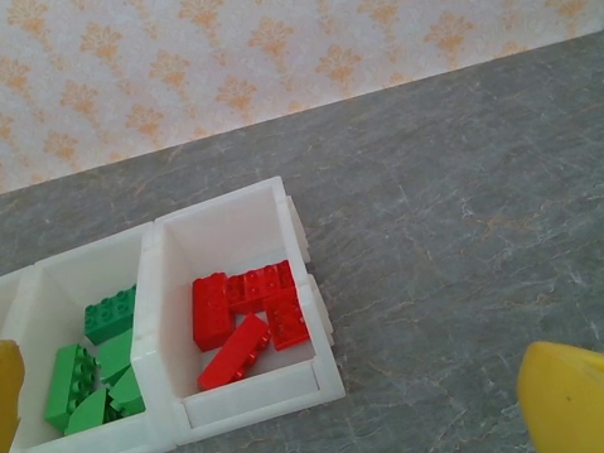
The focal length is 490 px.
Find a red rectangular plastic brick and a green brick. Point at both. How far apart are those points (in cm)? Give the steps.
Red rectangular plastic brick: pixel (245, 345), depth ≈ 36.6 cm
Green brick: pixel (73, 367), depth ≈ 40.1 cm
Gap across the image ≈ 14.6 cm
Depth gap = 40.1 - 36.6 = 3.5 cm
Straight-line distance = sqrt(gap across the image^2 + depth gap^2) = sqrt(14.6^2 + 3.5^2) = 15.0 cm
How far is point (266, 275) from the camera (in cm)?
42.9
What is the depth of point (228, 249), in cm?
45.3
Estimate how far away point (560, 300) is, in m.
0.348
